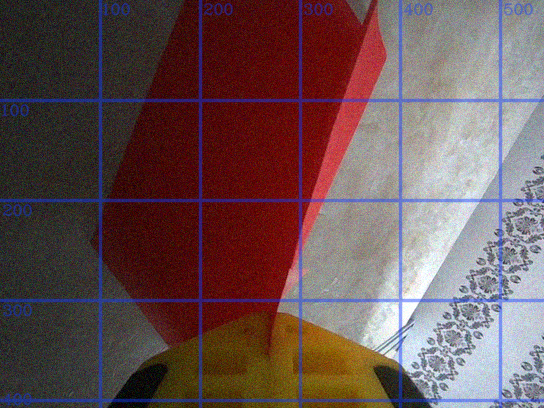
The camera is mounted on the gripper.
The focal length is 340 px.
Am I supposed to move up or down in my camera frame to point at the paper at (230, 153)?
up
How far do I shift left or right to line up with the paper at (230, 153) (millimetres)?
left by 12 mm
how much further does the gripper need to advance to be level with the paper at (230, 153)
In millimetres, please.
32 mm
